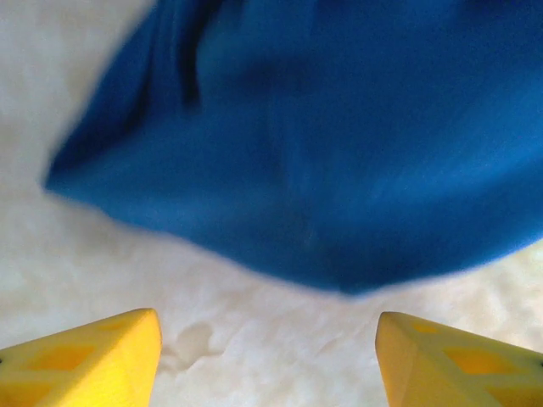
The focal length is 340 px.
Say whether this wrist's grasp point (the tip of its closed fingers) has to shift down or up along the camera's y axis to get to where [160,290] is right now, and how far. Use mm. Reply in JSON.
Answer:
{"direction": "down", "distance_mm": 26}

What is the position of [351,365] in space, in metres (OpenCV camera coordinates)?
(0.072, 0.133, 0.277)

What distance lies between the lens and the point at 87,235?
23.0 cm

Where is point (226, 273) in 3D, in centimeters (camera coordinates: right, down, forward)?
(-3.1, 5.2, 26.0)

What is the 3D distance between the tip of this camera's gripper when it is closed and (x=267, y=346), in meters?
0.177

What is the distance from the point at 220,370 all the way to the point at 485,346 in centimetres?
20.3

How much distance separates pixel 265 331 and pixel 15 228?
18.8cm

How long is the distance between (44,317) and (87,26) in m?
0.236

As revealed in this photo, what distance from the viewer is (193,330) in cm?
23.8

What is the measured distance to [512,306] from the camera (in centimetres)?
38.0

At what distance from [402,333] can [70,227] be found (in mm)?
224

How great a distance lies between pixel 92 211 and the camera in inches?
9.31

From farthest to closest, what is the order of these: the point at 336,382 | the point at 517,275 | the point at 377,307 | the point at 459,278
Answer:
the point at 517,275
the point at 459,278
the point at 377,307
the point at 336,382

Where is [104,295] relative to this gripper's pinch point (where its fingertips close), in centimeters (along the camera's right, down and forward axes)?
(-10.9, 2.6, 12.9)

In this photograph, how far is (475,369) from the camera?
0.073 meters

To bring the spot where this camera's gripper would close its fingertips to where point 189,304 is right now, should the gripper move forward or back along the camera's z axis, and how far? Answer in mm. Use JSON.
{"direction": "forward", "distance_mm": 149}

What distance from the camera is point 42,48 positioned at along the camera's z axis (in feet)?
0.854

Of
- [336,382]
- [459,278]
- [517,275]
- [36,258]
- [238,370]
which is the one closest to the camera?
[36,258]

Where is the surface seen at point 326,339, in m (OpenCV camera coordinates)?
(0.050, 0.110, 0.276)

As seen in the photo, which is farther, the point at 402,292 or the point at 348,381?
the point at 402,292

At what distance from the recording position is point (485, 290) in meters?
0.370

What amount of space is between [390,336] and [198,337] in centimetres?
18.1

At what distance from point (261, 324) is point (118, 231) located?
128 millimetres

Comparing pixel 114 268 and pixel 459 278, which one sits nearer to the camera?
pixel 114 268

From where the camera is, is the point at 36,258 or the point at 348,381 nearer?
the point at 36,258

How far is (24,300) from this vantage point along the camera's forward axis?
0.205 meters

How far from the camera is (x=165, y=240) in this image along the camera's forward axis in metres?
0.250
